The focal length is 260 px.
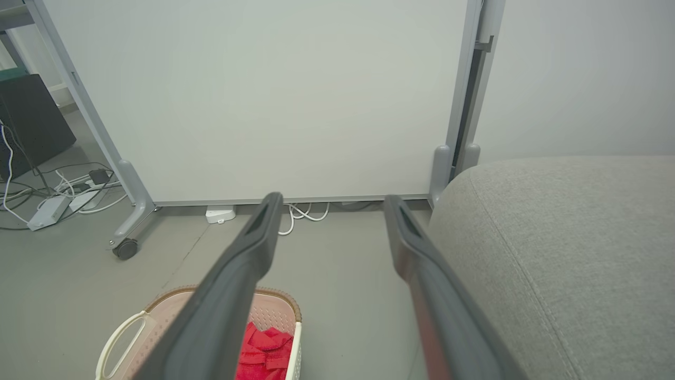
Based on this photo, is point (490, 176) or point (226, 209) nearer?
point (490, 176)

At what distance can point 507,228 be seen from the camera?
297 mm

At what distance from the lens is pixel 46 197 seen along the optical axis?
109.9 centimetres

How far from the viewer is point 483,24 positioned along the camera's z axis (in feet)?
1.77

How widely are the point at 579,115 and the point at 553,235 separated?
58.1cm

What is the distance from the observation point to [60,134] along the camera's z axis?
1.60 metres

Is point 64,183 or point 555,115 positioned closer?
point 555,115

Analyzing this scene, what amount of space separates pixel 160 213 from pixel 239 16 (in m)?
0.76

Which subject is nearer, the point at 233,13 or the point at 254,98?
the point at 233,13

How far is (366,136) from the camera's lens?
69.8 cm

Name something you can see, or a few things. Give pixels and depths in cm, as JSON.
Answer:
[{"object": "basket", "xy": [158, 305], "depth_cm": 46.3}, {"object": "seat", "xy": [553, 238], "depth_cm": 26.0}]

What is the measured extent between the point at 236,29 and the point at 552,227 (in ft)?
2.22

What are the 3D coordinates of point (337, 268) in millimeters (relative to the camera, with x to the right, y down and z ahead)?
(6, 215, 690)

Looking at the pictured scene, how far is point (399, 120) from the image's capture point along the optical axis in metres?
0.67

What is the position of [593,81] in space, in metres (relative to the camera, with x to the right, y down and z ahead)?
(0.612, -0.253, 0.576)

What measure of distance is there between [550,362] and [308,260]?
584mm

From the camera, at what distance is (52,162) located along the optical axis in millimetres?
1511

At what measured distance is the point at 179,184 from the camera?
0.83m
